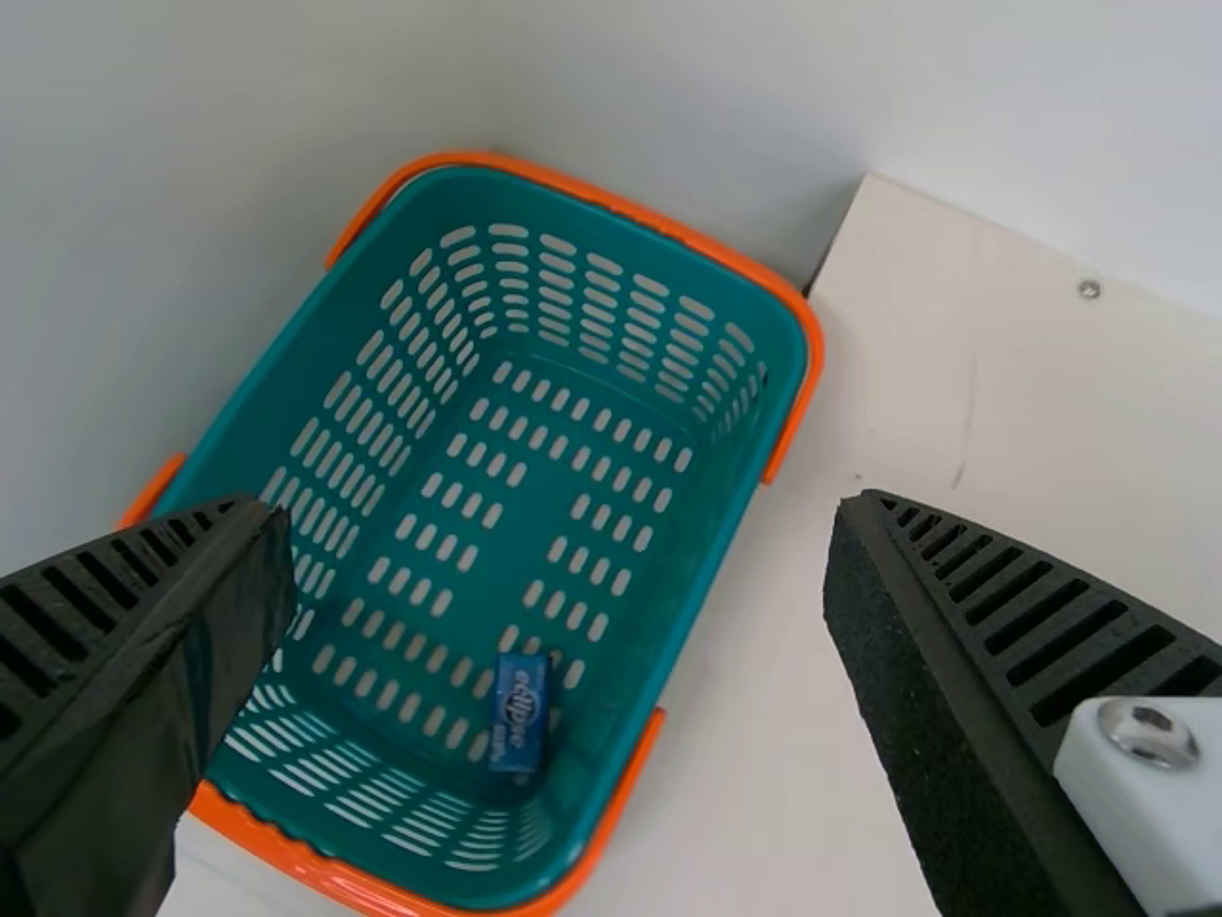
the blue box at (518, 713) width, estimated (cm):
3.8
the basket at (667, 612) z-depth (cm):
38.3
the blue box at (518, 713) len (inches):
3.0
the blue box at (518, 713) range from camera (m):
0.502
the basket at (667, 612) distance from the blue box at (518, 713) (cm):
17.8
